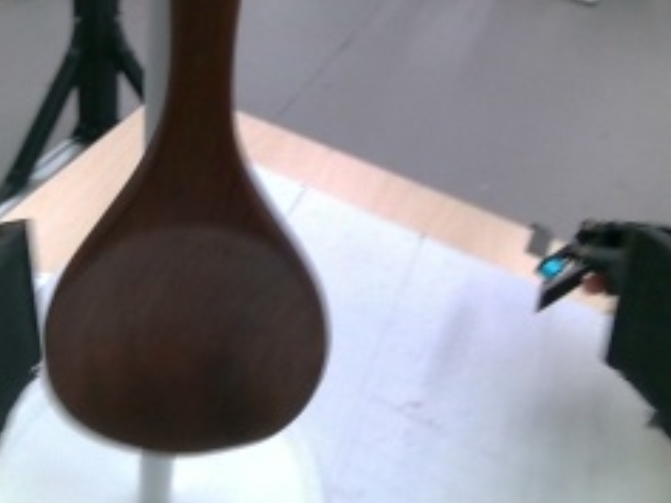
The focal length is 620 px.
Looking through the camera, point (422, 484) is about 43.5 centimetres away.
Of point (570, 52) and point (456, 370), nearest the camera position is point (456, 370).
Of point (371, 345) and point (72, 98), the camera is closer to point (371, 345).
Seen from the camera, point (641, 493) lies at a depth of 47.8 centimetres.
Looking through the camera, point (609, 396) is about 53.6 centimetres away.
